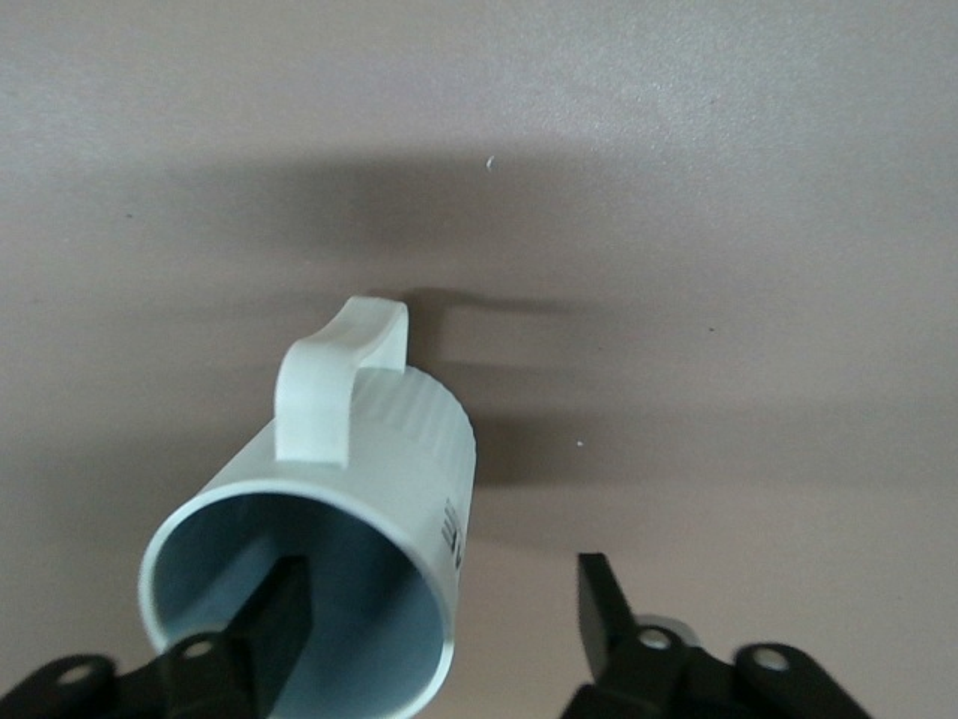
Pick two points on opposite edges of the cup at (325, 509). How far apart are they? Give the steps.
Real size ~ 7.2 cm
Edges: (242, 449), (455, 604)
Size in pixels = sqrt((455 - 242)**2 + (604 - 449)**2) = 263 px
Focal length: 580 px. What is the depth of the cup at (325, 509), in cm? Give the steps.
Depth = focal length * real size / size in pixels = 580 * 7.2 / 263 = 15.9 cm
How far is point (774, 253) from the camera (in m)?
0.20
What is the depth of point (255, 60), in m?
0.19
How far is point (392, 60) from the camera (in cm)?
19.1
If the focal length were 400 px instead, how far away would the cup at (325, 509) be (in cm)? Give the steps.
Depth = focal length * real size / size in pixels = 400 * 7.2 / 263 = 11.0 cm
